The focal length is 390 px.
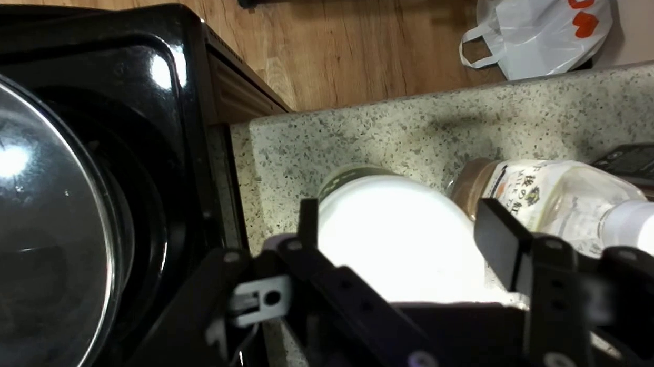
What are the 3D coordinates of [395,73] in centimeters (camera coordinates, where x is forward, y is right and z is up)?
(119.6, 21.1, 34.1)

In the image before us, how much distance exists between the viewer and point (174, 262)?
0.334 metres

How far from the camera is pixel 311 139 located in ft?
1.237

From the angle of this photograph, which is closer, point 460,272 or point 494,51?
point 460,272

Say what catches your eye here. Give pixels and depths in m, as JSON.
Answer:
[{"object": "bench", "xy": [327, 135], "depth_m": 0.377}, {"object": "white lid", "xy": [400, 245], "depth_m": 0.180}, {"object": "stove", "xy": [111, 56], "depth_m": 0.320}]

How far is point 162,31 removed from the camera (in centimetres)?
31.4

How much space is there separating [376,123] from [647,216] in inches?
9.41

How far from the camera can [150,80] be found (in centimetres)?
32.1

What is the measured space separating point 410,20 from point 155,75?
1.035 metres

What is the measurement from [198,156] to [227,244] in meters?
0.079

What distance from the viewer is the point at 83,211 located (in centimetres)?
25.5

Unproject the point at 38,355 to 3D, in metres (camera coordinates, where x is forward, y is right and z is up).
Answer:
(0.312, -0.231, -0.138)

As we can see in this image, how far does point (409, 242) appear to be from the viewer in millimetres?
179

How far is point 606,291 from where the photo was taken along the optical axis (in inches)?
4.43

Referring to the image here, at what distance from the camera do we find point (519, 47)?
1063 millimetres

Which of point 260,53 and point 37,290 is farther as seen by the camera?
point 260,53

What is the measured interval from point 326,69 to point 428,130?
0.880 m

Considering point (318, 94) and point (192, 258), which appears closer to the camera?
point (192, 258)
